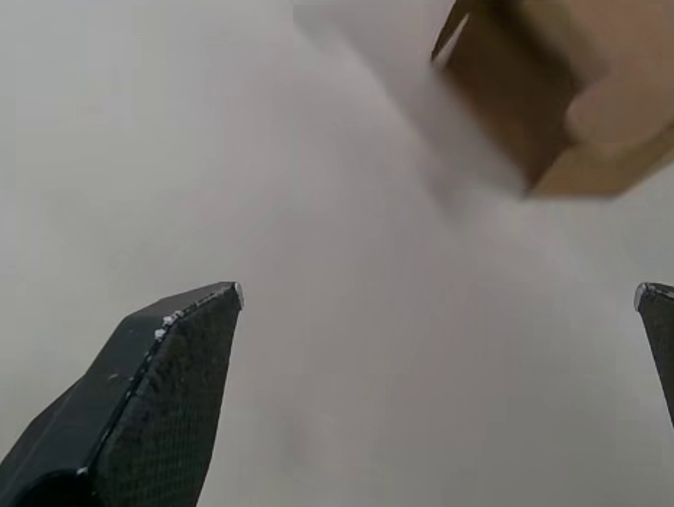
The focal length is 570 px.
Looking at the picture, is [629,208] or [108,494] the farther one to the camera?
[629,208]

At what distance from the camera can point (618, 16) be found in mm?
170

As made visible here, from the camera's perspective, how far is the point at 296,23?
0.230 meters

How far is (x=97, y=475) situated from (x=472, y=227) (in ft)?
0.532

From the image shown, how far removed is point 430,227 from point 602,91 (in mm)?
69

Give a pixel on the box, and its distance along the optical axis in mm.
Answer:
(616, 71), 166 mm

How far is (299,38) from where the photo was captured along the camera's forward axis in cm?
22.6

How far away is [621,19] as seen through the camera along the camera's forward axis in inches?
6.66

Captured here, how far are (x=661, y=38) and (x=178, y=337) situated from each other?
170 mm

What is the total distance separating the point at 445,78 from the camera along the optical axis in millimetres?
231

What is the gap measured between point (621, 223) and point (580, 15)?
0.084 m

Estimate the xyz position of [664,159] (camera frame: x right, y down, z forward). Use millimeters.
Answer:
(128, -37, 210)

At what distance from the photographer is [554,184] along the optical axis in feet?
0.675

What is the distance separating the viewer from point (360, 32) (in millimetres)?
235

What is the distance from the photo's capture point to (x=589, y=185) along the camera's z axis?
0.690 ft

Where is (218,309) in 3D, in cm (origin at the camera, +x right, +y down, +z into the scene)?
(-1.8, 0.9, 8.9)

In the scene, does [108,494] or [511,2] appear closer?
[108,494]
